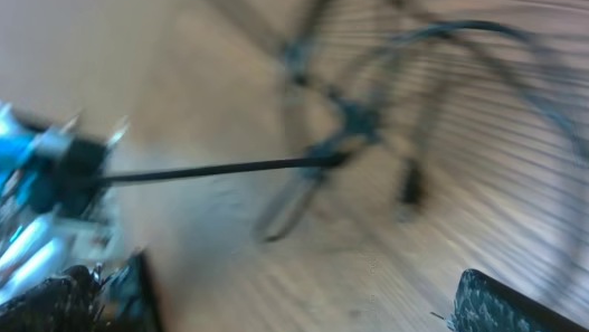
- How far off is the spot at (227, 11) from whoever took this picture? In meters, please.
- In this image, the depth of the spot at (227, 11) is roughly 0.611 meters.
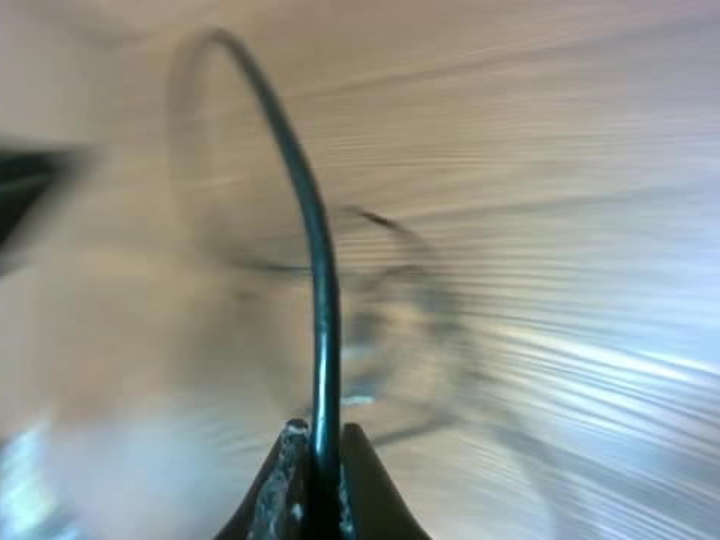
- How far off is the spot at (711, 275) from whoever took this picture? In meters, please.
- In this image, the depth of the spot at (711, 275) is roughly 0.294 meters.
